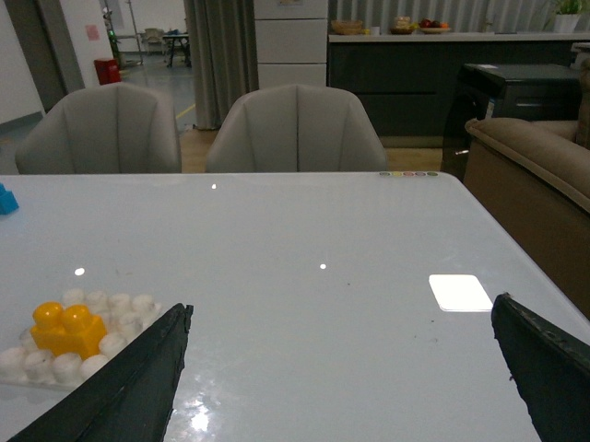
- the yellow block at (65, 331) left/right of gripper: left
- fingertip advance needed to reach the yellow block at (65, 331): 0.195 meters
